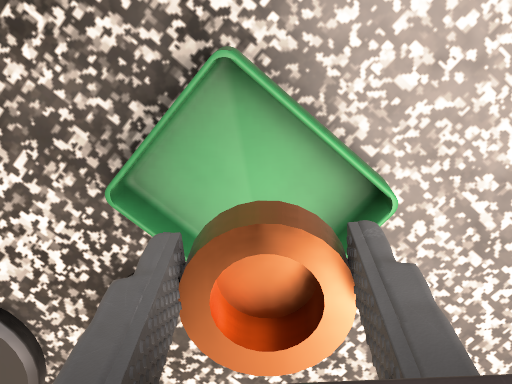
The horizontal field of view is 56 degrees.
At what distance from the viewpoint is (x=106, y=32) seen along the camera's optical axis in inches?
9.65

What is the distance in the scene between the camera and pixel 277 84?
0.828ft

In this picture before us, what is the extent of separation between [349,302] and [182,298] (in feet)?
0.170

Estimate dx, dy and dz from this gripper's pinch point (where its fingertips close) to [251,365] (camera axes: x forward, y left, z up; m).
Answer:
(-0.004, 0.005, -0.037)

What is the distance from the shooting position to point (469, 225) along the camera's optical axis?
27.8 centimetres

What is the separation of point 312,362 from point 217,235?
0.054 metres

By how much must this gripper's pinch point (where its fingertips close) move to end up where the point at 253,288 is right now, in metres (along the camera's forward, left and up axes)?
(0.006, 0.004, -0.013)

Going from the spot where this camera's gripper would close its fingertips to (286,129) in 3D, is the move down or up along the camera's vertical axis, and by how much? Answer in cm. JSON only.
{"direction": "up", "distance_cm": 5.4}

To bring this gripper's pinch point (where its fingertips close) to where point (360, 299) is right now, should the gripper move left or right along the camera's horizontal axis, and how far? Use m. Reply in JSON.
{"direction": "right", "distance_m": 0.027}

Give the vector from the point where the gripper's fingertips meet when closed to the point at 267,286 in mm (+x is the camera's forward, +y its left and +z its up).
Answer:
(5, -1, -12)

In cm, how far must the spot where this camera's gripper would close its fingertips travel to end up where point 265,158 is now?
10.8

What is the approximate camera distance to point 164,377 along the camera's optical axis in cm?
32.3

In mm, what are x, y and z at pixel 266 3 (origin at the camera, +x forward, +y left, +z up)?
(238, -5, 94)

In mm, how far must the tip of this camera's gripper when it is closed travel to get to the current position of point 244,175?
109

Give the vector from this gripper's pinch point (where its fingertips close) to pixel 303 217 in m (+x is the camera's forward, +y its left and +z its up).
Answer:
(-0.013, -0.012, 0.013)

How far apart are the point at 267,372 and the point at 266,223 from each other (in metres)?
0.054

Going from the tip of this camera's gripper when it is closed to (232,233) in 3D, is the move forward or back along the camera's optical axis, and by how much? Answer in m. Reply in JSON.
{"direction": "back", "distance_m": 0.022}

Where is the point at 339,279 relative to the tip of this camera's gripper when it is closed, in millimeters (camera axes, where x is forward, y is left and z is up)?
(-17, -22, -6)

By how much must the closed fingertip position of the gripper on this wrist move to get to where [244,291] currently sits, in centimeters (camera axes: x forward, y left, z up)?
(0.6, 0.7, -1.4)

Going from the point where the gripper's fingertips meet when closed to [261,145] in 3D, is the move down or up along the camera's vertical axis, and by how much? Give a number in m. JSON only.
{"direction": "up", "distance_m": 0.046}
